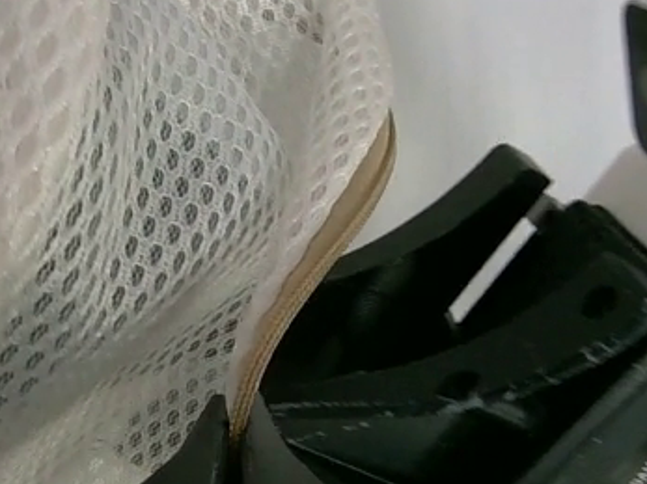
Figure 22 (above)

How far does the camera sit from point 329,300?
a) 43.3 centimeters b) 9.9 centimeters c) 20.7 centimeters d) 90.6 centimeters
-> c)
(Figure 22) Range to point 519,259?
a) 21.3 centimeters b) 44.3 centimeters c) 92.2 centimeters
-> a)
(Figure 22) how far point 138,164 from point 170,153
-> 0.8 centimeters.
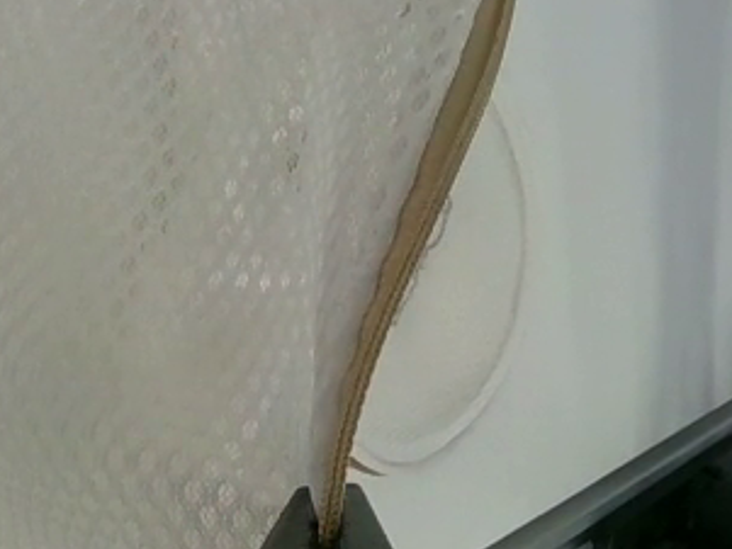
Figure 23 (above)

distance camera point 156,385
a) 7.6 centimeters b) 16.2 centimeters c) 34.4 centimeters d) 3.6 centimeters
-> b)
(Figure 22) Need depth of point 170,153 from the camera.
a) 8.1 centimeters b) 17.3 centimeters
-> b)
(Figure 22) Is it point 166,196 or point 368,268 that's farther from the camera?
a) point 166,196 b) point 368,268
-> b)
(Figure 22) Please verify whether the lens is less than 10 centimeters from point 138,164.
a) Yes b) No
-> b)
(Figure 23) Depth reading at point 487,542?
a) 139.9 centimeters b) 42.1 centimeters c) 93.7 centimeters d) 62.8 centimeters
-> b)
